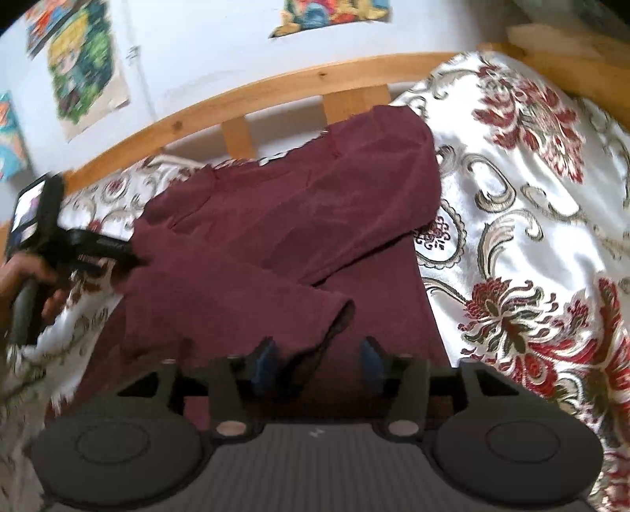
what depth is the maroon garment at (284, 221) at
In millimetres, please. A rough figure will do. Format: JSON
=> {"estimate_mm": 278}
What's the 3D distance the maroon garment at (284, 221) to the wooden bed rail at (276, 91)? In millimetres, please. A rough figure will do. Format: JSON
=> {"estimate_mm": 302}
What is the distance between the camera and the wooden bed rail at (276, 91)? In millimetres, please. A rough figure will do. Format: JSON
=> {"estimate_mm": 426}
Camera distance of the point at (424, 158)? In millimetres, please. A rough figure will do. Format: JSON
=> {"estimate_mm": 257}
